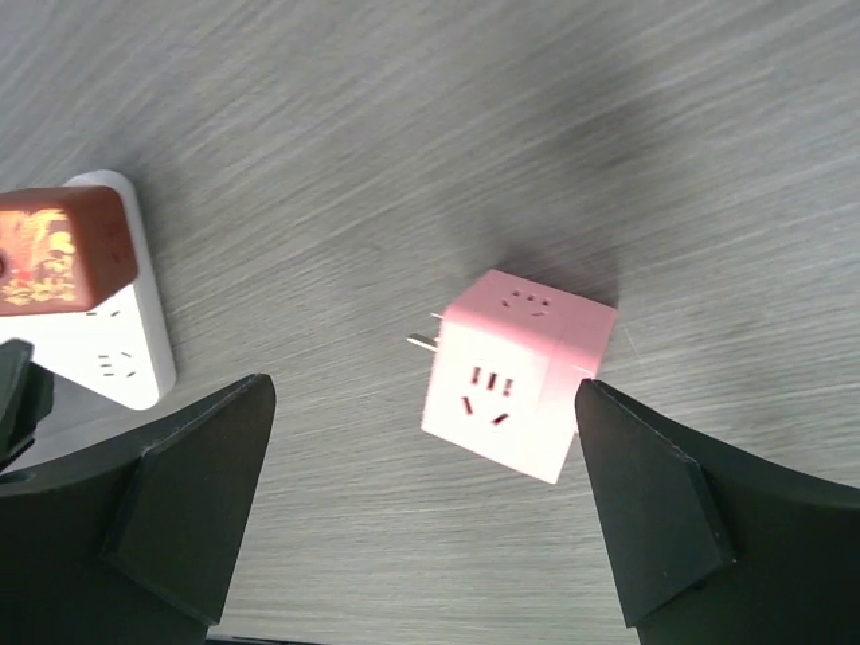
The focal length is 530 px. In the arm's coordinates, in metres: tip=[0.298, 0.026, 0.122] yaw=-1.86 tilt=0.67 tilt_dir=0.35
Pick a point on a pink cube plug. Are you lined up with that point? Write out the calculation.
Pink cube plug: pixel (518, 370)
Going straight down, the gripper lands at: (482, 329)
Error right in the image: about 0.014 m
Error up in the image: about -0.013 m
Image right, in the arm's axes = (cos(yaw), sin(yaw)) = (cos(-1.86), sin(-1.86)) = (-0.285, -0.958)
Image up, in the arm's axes = (-sin(yaw), cos(yaw)) = (0.958, -0.285)
Move = error right * image right + error up * image up = 0.014 * (-0.285, -0.958) + (-0.013) * (0.958, -0.285) = (-0.016, -0.010) m
Target = tip + move = (0.298, 0.026) + (-0.016, -0.010) = (0.282, 0.016) m
Length of the move = sqrt((-0.016)^2 + (-0.010)^2) = 0.019 m
Lined up (within 0.02 m)? 0.019 < 0.02, so yes
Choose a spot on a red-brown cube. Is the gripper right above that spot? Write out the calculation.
Red-brown cube: pixel (61, 247)
Going straight down, the gripper lands at: (482, 329)
Error right in the image: about -0.202 m
Error up in the image: about 0.015 m
Image right, in the arm's axes = (cos(yaw), sin(yaw)) = (cos(-1.86), sin(-1.86)) = (-0.285, -0.958)
Image up, in the arm's axes = (-sin(yaw), cos(yaw)) = (0.958, -0.285)
Move = error right * image right + error up * image up = -0.202 * (-0.285, -0.958) + 0.015 * (0.958, -0.285) = (0.072, 0.189) m
Target = tip + move = (0.298, 0.026) + (0.072, 0.189) = (0.370, 0.215) m
Length of the move = sqrt(0.072^2 + 0.189^2) = 0.202 m
Lined up (within 0.02 m)? 0.202 >= 0.02, so no
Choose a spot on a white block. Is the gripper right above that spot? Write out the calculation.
White block: pixel (118, 347)
Going straight down, the gripper lands at: (482, 329)
Error right in the image: about -0.248 m
Error up in the image: about -0.062 m
Image right, in the arm's axes = (cos(yaw), sin(yaw)) = (cos(-1.86), sin(-1.86)) = (-0.285, -0.958)
Image up, in the arm's axes = (-sin(yaw), cos(yaw)) = (0.958, -0.285)
Move = error right * image right + error up * image up = -0.248 * (-0.285, -0.958) + (-0.062) * (0.958, -0.285) = (0.011, 0.255) m
Target = tip + move = (0.298, 0.026) + (0.011, 0.255) = (0.309, 0.281) m
Length of the move = sqrt(0.011^2 + 0.255^2) = 0.255 m
Lined up (within 0.02 m)? 0.255 >= 0.02, so no
